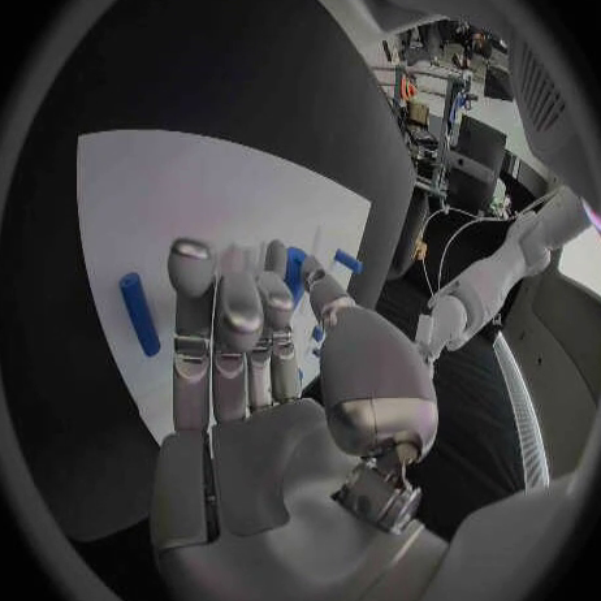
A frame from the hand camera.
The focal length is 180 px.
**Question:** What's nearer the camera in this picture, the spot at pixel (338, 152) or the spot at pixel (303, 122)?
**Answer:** It looks like the spot at pixel (303, 122) is nearer.

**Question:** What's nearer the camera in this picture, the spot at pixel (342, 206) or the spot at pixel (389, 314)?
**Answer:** It looks like the spot at pixel (342, 206) is nearer.

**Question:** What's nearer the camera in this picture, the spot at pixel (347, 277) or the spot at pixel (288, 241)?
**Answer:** It looks like the spot at pixel (288, 241) is nearer.

